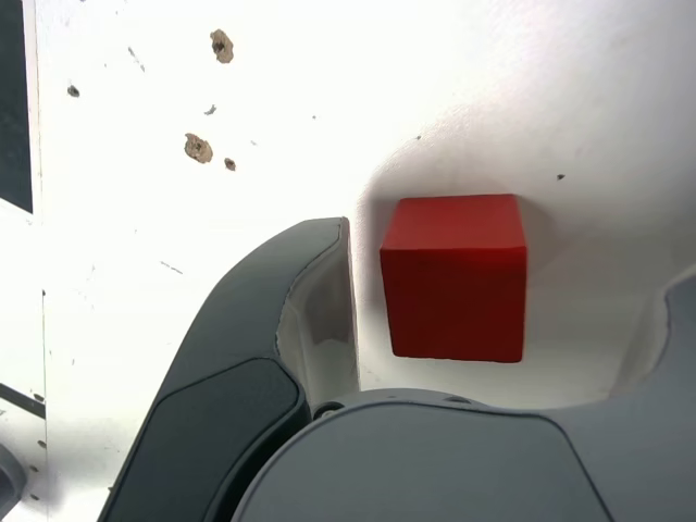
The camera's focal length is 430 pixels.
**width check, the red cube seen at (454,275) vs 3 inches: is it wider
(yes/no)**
no

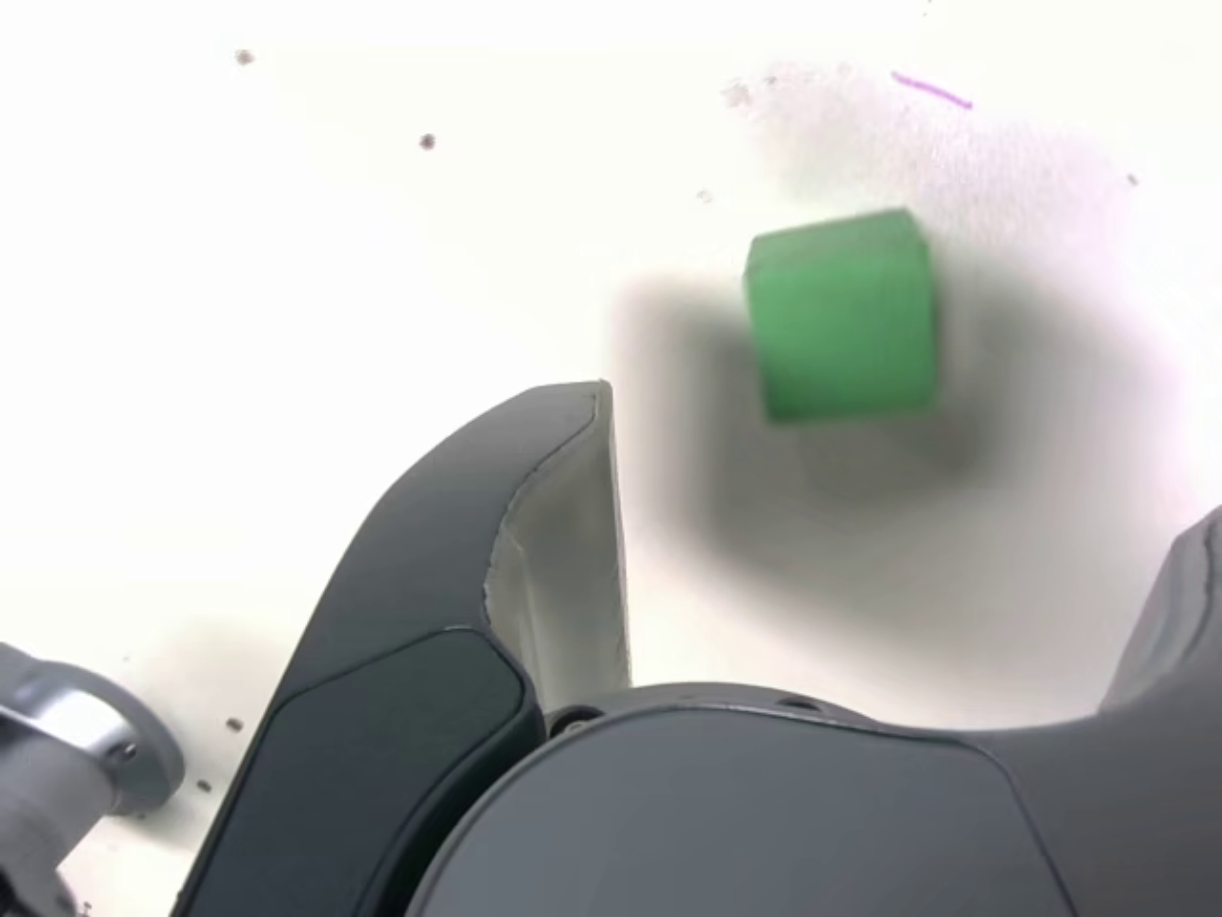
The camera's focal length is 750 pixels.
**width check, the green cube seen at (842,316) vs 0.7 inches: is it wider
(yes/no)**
yes

